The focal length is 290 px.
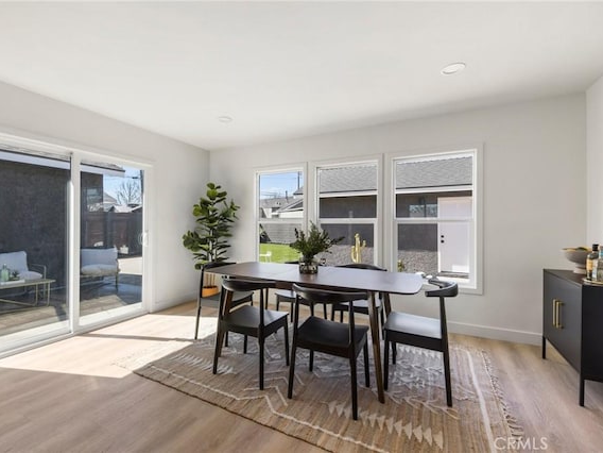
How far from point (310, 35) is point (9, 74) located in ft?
8.75

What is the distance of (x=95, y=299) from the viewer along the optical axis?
3.48 m

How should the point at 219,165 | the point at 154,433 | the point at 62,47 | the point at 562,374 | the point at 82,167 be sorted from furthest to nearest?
the point at 219,165, the point at 82,167, the point at 562,374, the point at 62,47, the point at 154,433

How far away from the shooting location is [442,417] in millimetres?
1937

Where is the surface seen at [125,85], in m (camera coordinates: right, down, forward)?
(-1.68, -1.34, 2.65)

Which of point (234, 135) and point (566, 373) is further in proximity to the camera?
point (234, 135)

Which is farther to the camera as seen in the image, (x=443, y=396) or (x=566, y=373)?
(x=566, y=373)

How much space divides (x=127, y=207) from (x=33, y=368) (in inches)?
81.7

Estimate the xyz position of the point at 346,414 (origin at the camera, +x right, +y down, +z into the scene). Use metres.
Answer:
(0.29, 1.24, 1.93)

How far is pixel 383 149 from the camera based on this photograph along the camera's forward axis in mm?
3815

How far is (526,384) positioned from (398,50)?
9.10 feet

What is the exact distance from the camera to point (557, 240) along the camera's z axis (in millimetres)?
3086

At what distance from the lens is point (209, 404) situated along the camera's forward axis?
201 cm

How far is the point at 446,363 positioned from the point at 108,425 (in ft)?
7.42

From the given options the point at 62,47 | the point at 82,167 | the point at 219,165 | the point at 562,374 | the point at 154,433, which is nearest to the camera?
the point at 154,433

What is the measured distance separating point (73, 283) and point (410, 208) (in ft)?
13.6

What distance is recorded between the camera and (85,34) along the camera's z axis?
1.93m

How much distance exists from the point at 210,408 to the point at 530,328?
3295 millimetres

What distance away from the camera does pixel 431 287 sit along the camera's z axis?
2.33m

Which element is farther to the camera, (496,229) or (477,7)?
(496,229)

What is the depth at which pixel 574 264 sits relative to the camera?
2614 millimetres

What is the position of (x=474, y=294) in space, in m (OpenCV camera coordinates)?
(1.95, 0.77, 3.39)

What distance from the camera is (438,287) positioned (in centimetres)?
229
